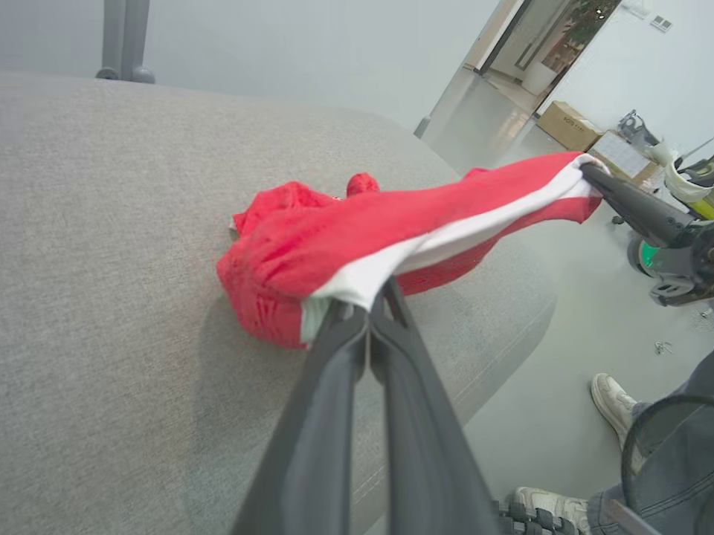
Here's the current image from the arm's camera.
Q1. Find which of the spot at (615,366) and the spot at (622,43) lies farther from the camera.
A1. spot at (622,43)

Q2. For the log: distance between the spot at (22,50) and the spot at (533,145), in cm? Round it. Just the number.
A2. 313

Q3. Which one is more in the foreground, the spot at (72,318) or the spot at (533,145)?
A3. spot at (72,318)

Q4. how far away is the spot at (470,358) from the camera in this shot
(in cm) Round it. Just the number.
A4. 38

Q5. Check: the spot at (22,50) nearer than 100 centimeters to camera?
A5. yes

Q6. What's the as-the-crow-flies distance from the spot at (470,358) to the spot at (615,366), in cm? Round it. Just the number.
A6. 113

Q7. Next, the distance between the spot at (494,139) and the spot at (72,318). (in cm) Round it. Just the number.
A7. 276

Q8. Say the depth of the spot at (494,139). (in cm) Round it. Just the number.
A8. 254

